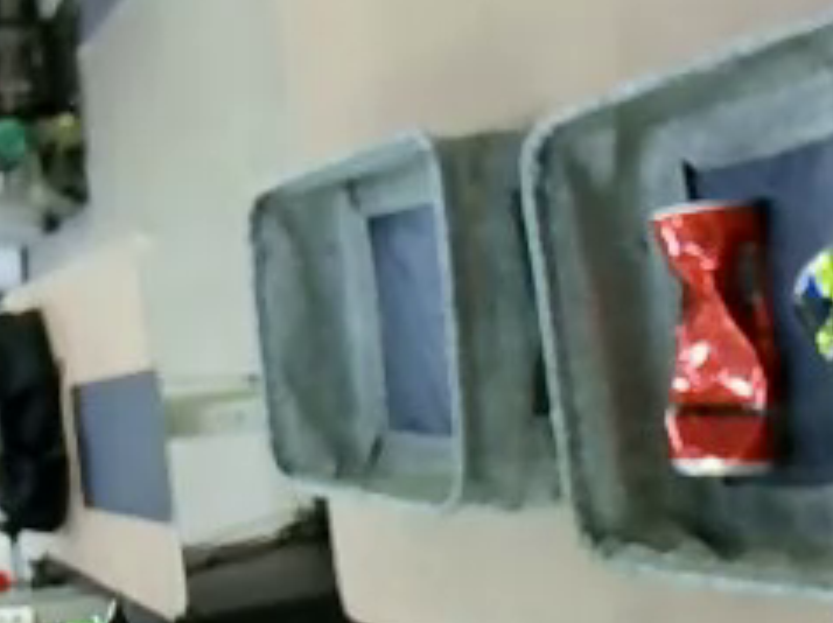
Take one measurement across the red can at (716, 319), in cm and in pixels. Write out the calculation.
Actual size ≈ 12.5 cm
Opposite edges: (709, 206), (728, 478)
Size in pixels = √((728 - 709)² + (478 - 206)²) = 273 px
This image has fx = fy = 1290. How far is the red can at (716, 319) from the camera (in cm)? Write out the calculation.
Distance from the camera = focal length · actual size / size in pixels = 1290 · 12.5 / 273 = 59.1 cm
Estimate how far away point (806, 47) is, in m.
0.488
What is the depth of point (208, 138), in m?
3.804
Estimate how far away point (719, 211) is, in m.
0.568
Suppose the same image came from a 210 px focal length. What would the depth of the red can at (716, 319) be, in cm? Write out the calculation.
Distance from the camera = focal length · actual size / size in pixels = 210 · 12.5 / 273 = 9.6 cm
